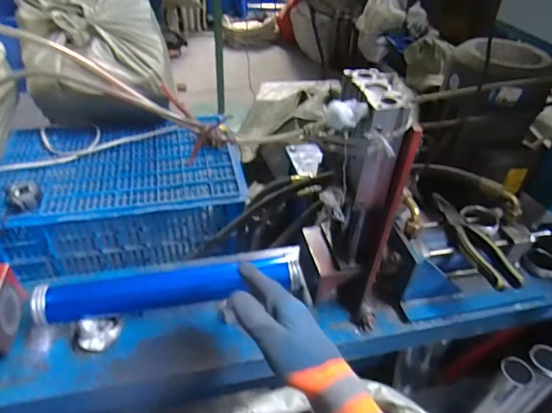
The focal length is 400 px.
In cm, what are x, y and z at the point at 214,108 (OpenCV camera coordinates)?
(-31.0, -49.4, 201.2)

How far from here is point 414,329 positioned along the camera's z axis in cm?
58.9

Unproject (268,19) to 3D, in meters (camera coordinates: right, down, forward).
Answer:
(-0.046, -1.224, 2.622)

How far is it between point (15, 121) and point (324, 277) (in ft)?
3.311

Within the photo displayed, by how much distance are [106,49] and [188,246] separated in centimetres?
54.3

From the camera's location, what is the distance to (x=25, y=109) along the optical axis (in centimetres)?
110.9

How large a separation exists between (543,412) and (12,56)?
54.53 inches

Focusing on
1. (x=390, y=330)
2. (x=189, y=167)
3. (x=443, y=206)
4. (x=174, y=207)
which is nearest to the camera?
(x=390, y=330)

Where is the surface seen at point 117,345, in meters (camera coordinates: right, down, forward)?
(-0.219, 0.192, 0.552)

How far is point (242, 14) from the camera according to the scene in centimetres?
269.6

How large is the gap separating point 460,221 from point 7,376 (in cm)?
66.9

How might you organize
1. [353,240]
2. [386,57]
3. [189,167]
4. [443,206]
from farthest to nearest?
[386,57] → [189,167] → [443,206] → [353,240]

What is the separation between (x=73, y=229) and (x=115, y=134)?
330 millimetres

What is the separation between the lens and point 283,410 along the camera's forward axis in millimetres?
594

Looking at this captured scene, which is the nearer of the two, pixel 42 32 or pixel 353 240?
pixel 353 240

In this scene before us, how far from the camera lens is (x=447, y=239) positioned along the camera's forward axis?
2.059 feet

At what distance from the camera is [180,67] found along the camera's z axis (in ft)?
7.216

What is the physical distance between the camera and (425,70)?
1290 mm

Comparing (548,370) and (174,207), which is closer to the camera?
(548,370)

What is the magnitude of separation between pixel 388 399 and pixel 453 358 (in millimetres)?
460

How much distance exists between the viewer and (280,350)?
368mm

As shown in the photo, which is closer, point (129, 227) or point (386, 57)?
point (129, 227)

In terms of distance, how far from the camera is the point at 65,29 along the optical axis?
39.36 inches
